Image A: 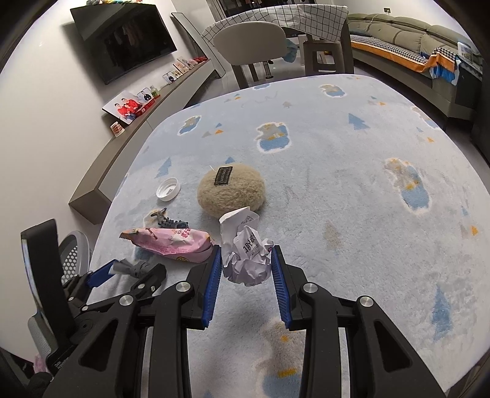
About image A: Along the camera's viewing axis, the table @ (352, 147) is 0.22 m out.
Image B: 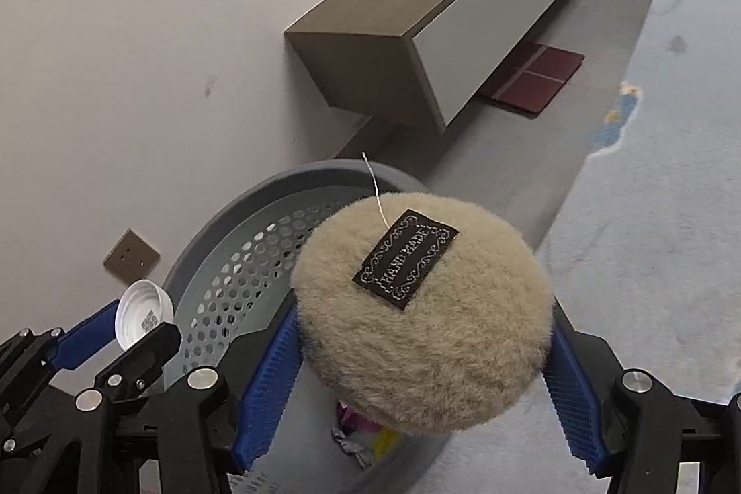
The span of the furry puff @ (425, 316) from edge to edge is 0.07 m.
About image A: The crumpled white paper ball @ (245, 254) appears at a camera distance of 0.11 m.
